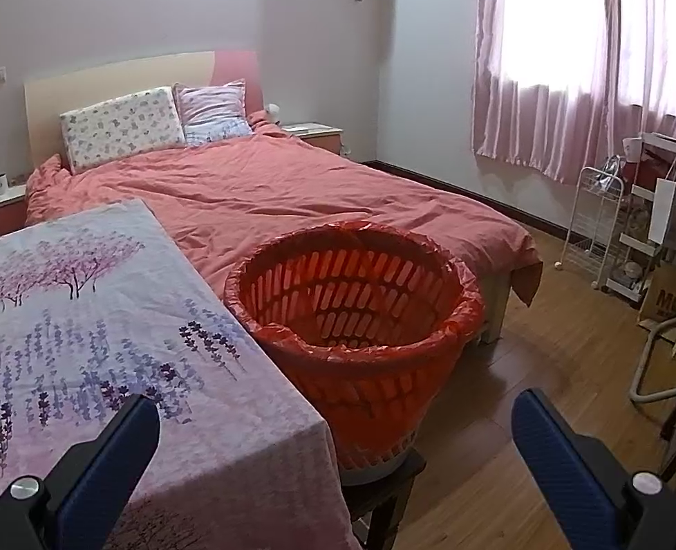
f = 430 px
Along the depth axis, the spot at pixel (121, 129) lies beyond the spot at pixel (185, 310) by 1.58m.
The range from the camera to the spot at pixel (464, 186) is 2.91m.
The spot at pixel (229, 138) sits 2.28m from the camera.
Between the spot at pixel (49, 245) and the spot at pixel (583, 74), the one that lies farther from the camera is the spot at pixel (583, 74).
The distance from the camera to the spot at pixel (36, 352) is 0.31m.
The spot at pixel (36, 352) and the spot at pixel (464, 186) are 2.93m apart.
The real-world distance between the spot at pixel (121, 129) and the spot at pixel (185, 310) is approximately 2.04m.
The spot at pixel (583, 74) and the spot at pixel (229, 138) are 2.04m apart.
